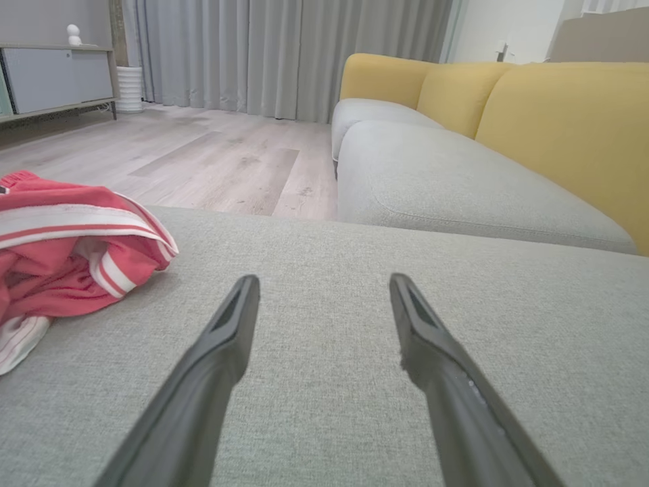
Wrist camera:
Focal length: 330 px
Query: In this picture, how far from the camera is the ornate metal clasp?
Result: This photo doesn't show any ornate metal clasp.
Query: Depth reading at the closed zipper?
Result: I can't spot any closed zipper.
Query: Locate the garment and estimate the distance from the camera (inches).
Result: (5,251), 7.7 inches
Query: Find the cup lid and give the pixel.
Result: I don't see any cup lid in this image.
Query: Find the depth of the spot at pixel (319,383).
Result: 7.8 inches
